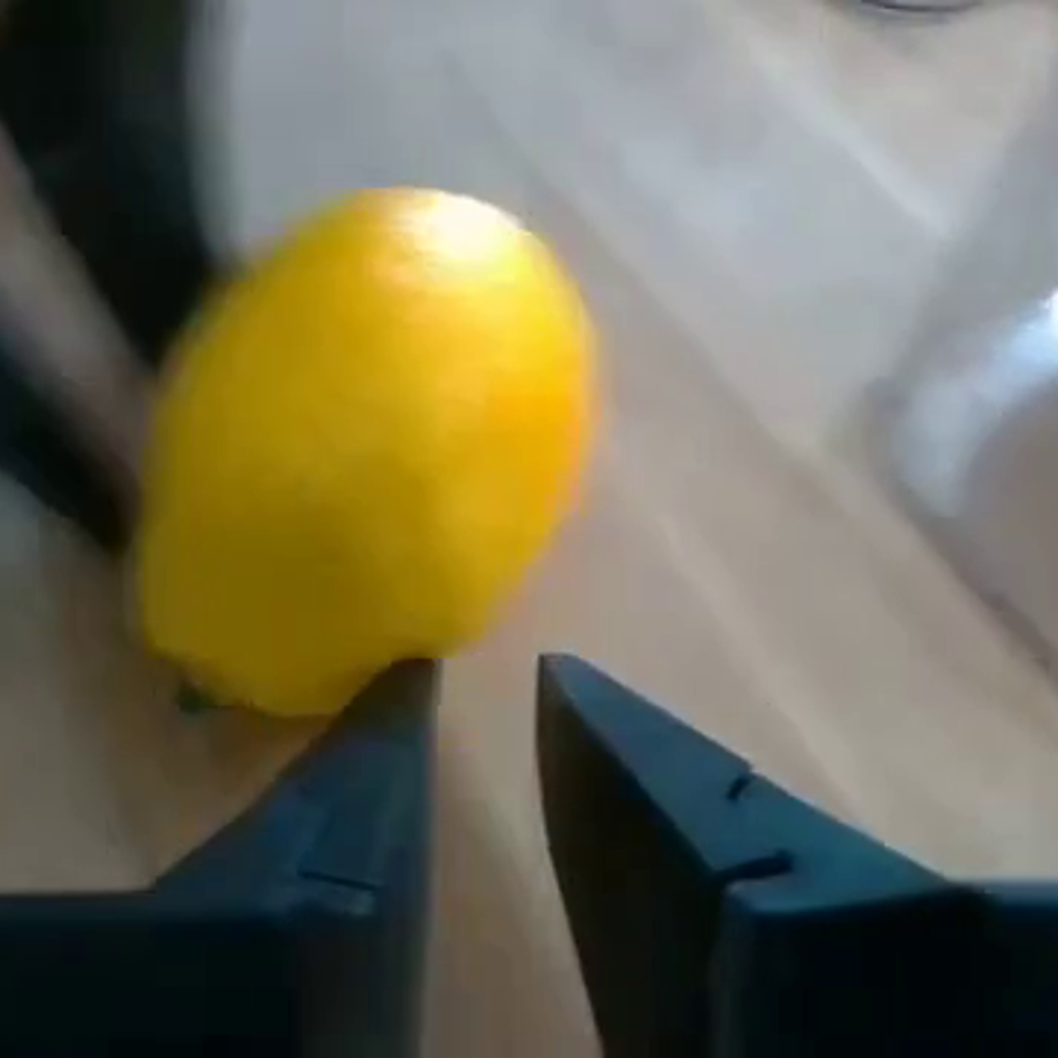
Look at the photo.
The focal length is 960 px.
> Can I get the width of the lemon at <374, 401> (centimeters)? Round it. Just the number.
7
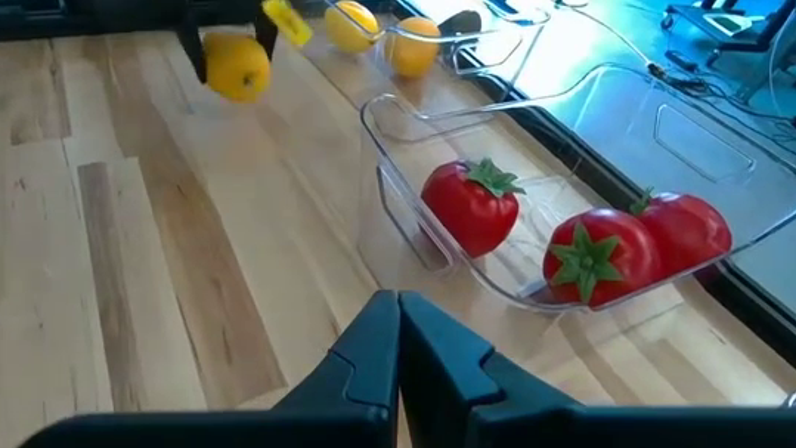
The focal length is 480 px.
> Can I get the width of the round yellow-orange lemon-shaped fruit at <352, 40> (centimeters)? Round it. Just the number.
6
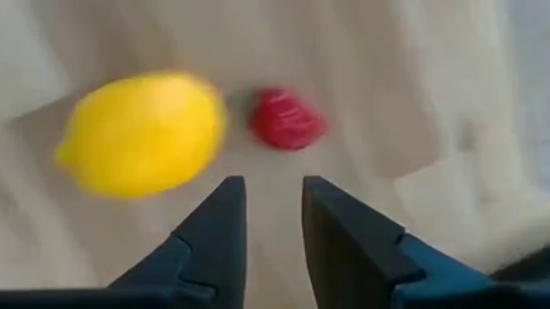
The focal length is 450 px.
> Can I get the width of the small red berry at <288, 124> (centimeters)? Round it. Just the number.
3
